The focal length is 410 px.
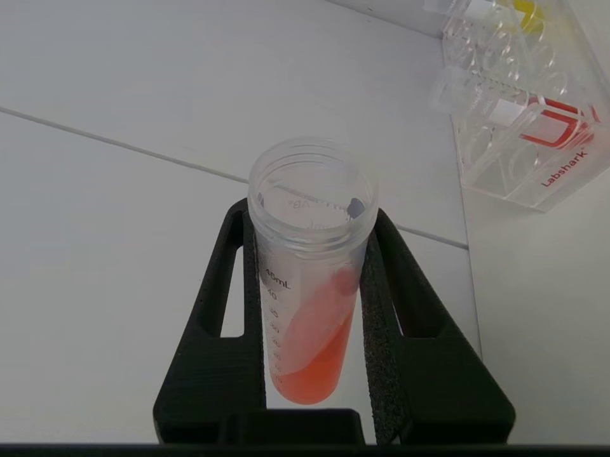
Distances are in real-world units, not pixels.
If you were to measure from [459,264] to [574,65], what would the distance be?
18.9 cm

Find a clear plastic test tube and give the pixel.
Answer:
(312,272)

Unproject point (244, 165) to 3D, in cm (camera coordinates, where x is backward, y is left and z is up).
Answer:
(-38.9, 5.9, 6.0)

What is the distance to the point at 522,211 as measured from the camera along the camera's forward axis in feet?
1.193

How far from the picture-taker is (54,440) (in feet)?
0.772

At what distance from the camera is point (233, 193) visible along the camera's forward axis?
36.9 cm

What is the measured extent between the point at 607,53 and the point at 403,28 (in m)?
0.348

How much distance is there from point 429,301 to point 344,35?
54.1cm

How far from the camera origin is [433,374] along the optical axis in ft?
0.237

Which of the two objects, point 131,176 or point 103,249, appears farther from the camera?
point 131,176

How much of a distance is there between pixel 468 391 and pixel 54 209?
1.081 feet

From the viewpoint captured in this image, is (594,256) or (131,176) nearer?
(594,256)

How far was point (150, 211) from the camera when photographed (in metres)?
0.333

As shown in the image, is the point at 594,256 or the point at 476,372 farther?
the point at 594,256

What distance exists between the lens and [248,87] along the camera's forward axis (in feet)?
1.461

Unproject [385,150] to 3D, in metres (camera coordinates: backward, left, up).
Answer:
(-0.462, -0.088, 0.086)

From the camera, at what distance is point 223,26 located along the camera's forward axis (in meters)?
0.487

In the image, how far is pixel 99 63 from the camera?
0.397 meters
